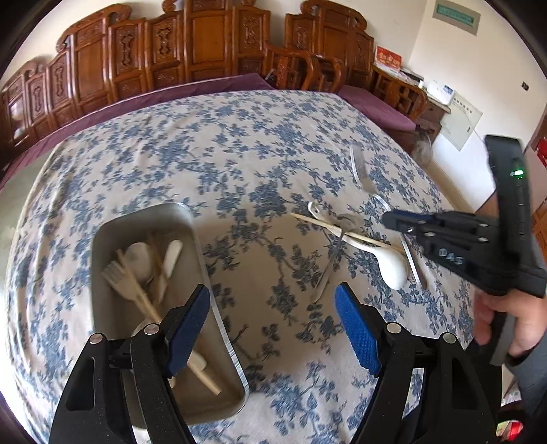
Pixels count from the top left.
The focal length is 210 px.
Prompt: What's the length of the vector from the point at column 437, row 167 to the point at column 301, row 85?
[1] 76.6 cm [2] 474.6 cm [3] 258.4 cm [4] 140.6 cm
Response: 4

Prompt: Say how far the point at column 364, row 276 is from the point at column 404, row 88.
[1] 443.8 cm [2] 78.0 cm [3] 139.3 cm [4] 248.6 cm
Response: 3

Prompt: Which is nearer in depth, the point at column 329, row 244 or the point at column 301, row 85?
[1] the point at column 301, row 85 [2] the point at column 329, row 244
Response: 2

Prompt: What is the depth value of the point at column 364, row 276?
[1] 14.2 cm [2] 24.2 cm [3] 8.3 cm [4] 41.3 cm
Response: 2

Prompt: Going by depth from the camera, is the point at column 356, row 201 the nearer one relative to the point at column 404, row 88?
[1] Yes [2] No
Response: 1

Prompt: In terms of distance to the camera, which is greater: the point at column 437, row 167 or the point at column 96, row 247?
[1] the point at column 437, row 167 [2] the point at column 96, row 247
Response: 1

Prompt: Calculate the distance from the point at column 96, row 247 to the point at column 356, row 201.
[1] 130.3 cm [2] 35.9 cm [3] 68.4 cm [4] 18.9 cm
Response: 2

